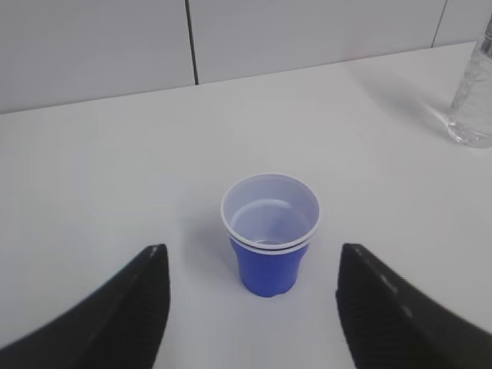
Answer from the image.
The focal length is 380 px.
Seen from the wrist camera, the cup is offset from the fingertips by 1.5 centimetres to the right.
For the fingertips to be even with the cup, the arm must advance 16.6 centimetres.
